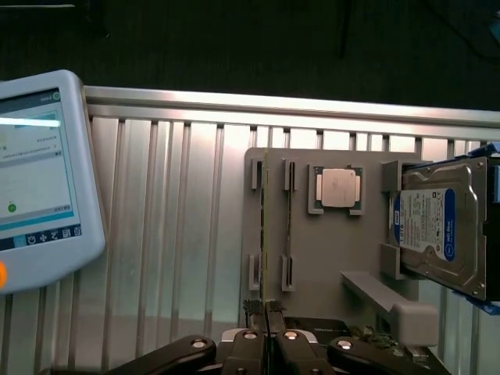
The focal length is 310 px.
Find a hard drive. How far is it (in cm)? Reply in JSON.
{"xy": [445, 210], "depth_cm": 25.1}
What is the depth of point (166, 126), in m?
0.368
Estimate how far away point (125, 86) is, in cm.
120.2
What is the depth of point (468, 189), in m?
0.227
